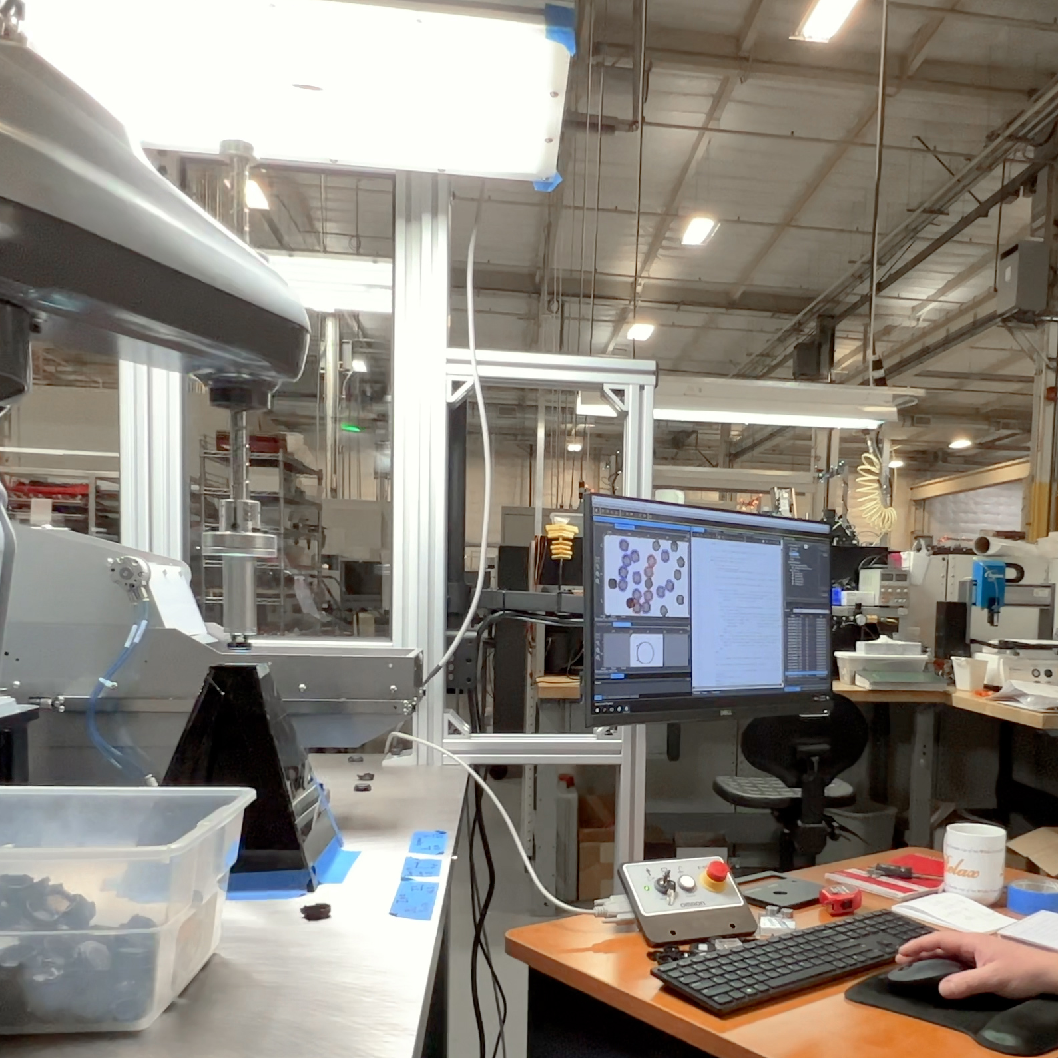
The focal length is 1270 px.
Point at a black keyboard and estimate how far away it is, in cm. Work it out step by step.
Position in the image: (789, 961)
Edge pixels: (658, 979), (932, 928)
Span in the image = √((932 − 658)² + (979 − 928)²) = 279 px
Physical span ≈ 36.6 cm
Distance = focal length × physical span ÷ span in the image = 1270 × 36.6 ÷ 279 = 166.6 cm
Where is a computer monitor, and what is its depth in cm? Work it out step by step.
Position in the image: (704, 613)
Edge pixels: (586, 592), (829, 638)
Span in the image = √((829 − 586)² + (638 − 592)²) = 247 px
Physical span ≈ 41.5 cm
Distance = focal length × physical span ÷ span in the image = 1270 × 41.5 ÷ 247 = 213.4 cm
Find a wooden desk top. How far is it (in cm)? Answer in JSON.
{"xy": [819, 1033], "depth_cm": 152.2}
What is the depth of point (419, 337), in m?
2.840
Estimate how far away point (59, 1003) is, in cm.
118.3
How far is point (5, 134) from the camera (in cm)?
119.6
